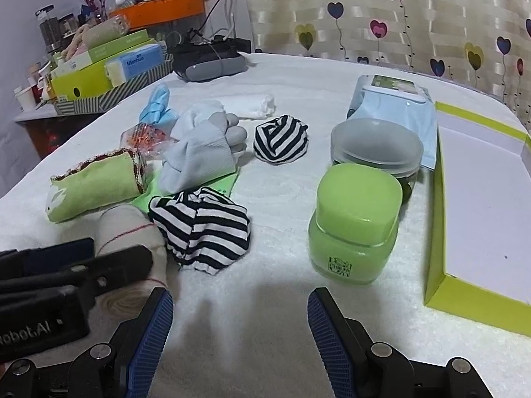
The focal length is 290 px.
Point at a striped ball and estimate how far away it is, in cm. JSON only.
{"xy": [280, 139], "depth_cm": 26.6}
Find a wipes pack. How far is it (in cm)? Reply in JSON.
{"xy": [389, 94], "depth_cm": 21.5}
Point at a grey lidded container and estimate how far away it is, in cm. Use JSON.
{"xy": [375, 144], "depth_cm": 17.7}
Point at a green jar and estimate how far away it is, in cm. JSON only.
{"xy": [354, 221], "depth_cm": 13.5}
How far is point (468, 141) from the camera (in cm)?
26.2
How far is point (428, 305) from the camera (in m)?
0.14
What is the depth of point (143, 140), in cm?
30.4
